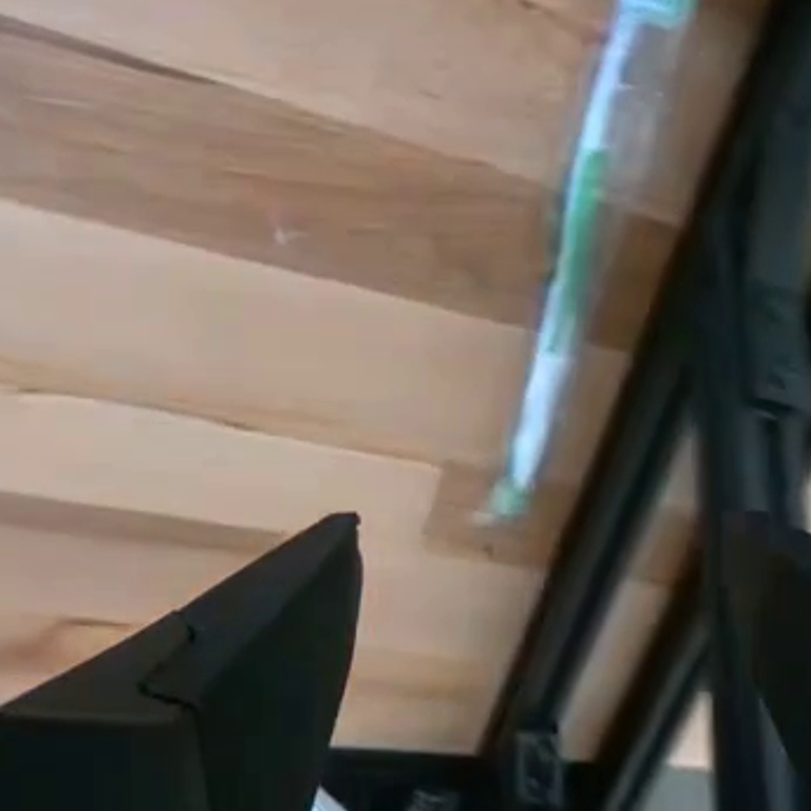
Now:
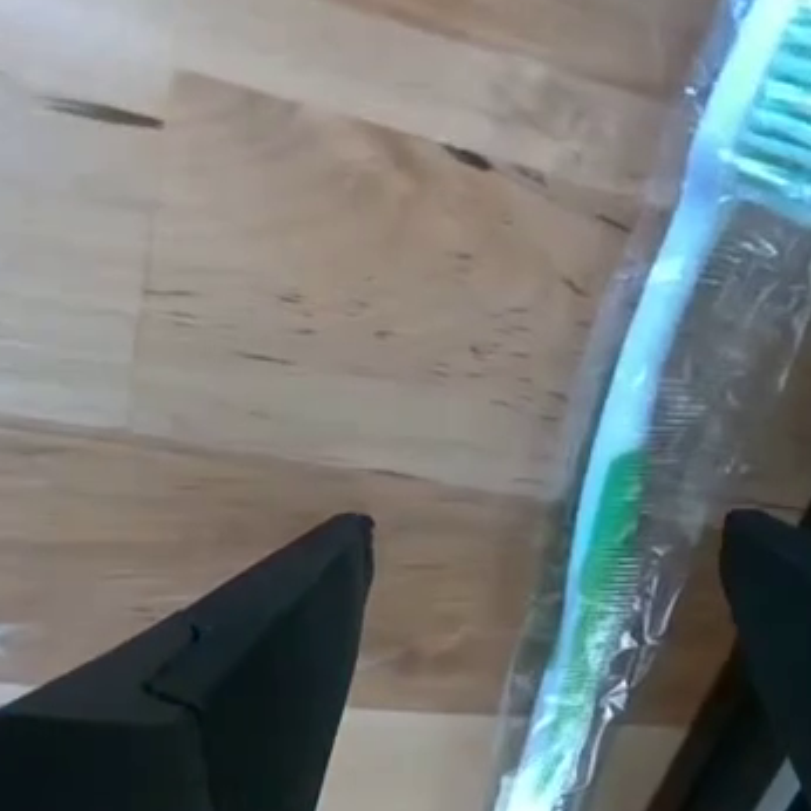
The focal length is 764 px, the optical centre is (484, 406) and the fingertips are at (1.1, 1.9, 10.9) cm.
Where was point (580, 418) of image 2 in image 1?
[571, 138]
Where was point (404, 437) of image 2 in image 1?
[491, 143]
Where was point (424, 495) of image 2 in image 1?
[494, 177]
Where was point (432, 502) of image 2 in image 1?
[497, 182]
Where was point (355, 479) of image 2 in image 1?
[465, 164]
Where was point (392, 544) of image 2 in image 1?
[479, 205]
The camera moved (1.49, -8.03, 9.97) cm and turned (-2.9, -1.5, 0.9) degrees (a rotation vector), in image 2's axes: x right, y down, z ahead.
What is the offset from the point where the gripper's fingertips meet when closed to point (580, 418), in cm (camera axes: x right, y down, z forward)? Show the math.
Match in image 1: (571, 138)
Lens distortion: small
Without the rotation = (571, 138) rotated by (2.9, 1.5, -0.9) degrees = (589, 91)
Disparity in y = 91 - 418 = -327 px
Pixels from centre = 91 - 406 = -315 px
Depth = (focal length * move down - pixels from centre * move ahead) / disparity = (764 * (-8.03) - (-315) * 9.97) / (-327) = (-6134.92 - (-3140.55)) / (-327) = -2994.37 / (-327) = 9.2 cm
Right of the camera = (x - centre x) * depth / focal length = (580 - 484) * 9.2 / 764 = 1.2 cm
Down from the camera = (y - centre y) * depth / focal length = (418 - 406) * 9.2 / 764 = 0.1 cm
Offset = (right, down, depth) - fingertips = (1.2, 0.1, 9.2) - (1.1, 1.9, 10.9) = (0.1, -1.8, -1.7) cm
If I closed now, would that point be between the fingertips? no
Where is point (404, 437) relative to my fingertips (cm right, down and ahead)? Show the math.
Match in image 1: (491, 143)
Lens distortion: small
Without the rotation = (491, 143) rotated by (2.9, 1.5, -0.9) degrees = (507, 99)
Disparity in y = 99 - 437 = -338 px
Pixels from centre = 99 - 406 = -307 px
Depth = (focal length * move down - pixels from centre * move ahead) / disparity = (764 * (-8.03) - (-307) * 9.97) / (-338) = (-6134.92 - (-3060.79)) / (-338) = -3074.13 / (-338) = 9.1 cm
Right of the camera = (x - centre x) * depth / focal length = (404 - 484) * 9.1 / 764 = -1.0 cm
Down from the camera = (y - centre y) * depth / focal length = (437 - 406) * 9.1 / 764 = 0.4 cm
Offset = (right, down, depth) - fingertips = (-1.0, 0.4, 9.1) - (1.1, 1.9, 10.9) = (-2.1, -1.5, -1.8) cm
If I closed now, would that point be between the fingertips? no
